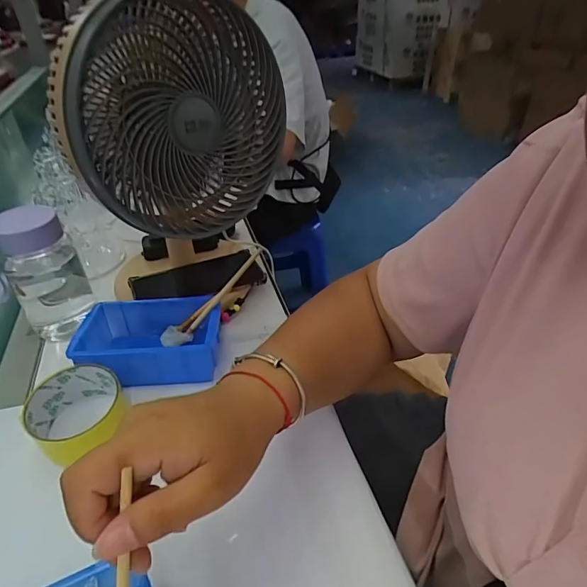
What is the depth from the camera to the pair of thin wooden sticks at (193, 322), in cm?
47.0
